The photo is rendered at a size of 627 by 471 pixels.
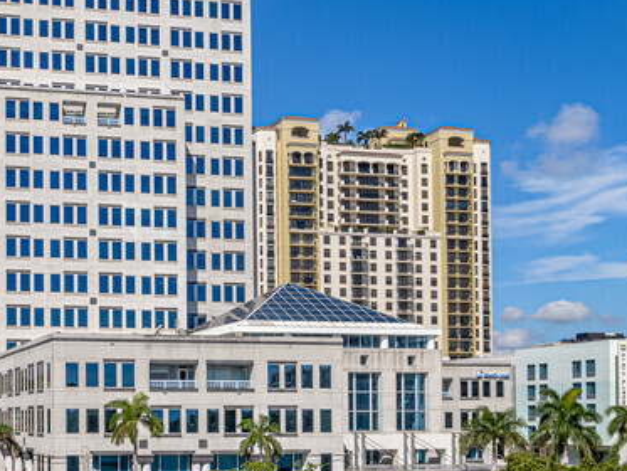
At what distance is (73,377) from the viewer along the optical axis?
7796 cm

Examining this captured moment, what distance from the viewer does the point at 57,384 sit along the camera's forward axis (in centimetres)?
7748

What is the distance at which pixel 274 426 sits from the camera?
259 feet

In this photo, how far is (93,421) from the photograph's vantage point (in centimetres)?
7840
